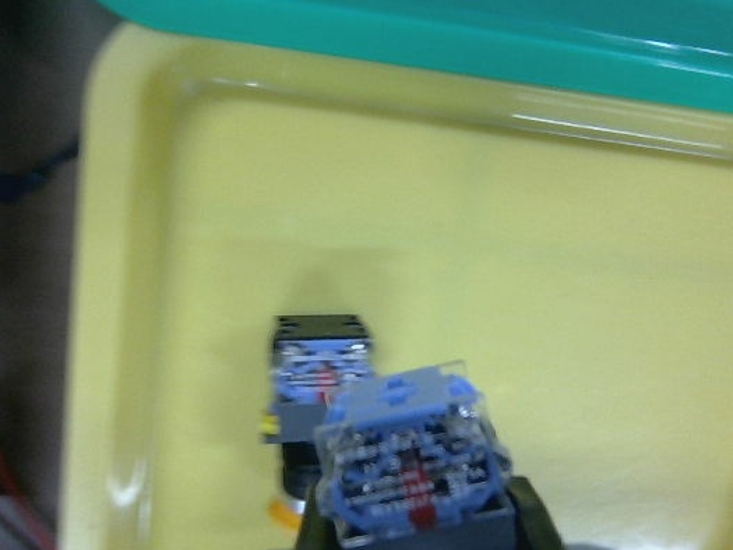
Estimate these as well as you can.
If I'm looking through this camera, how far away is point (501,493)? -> 12.4cm
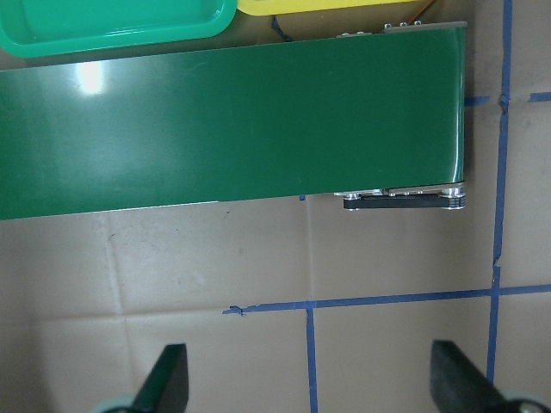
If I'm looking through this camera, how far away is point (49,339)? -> 53.0cm
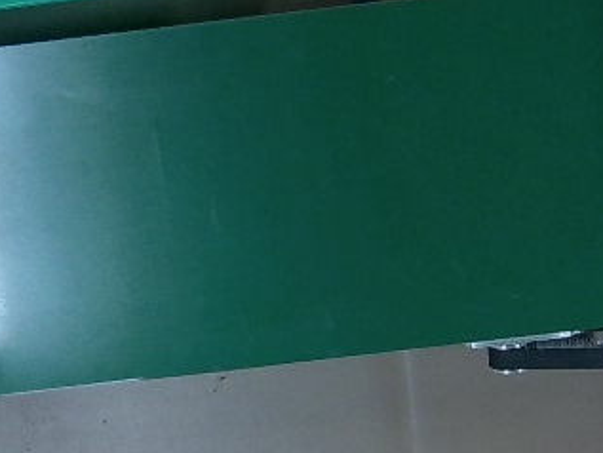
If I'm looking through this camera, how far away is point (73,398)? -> 47.7cm
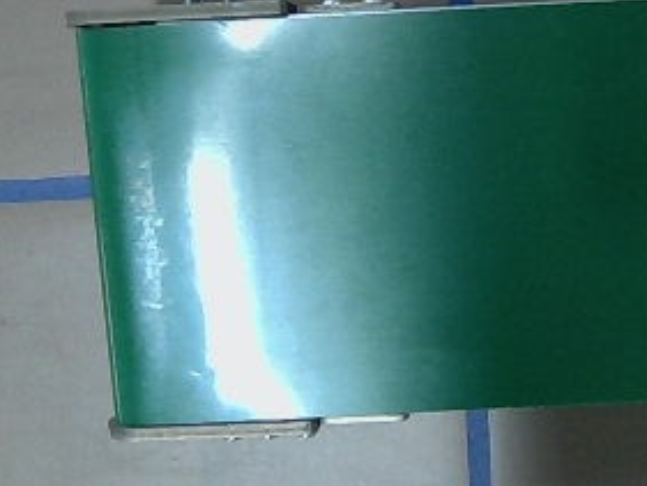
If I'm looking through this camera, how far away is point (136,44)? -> 39.7cm
